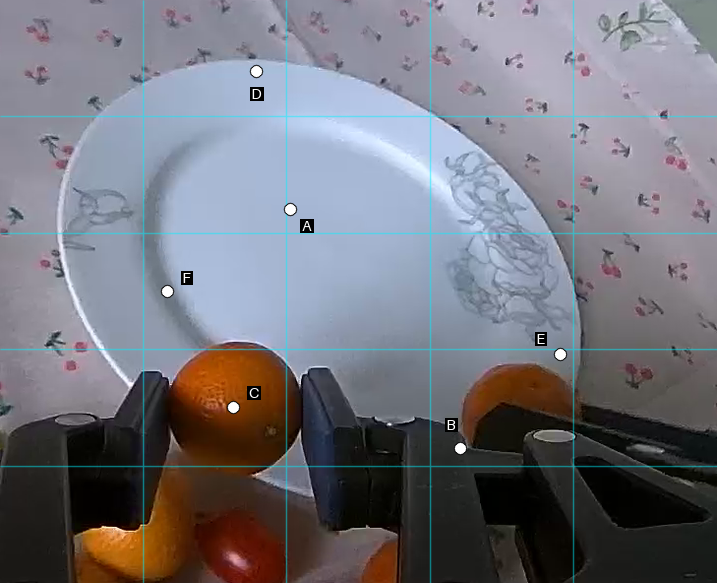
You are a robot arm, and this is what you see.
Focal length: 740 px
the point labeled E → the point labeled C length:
17.0 cm
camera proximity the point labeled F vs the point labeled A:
the point labeled F
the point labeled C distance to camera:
13.9 cm
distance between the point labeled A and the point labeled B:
19.3 cm
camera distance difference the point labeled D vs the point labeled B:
20.9 cm
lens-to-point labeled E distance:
27.6 cm
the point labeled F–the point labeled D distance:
12.4 cm
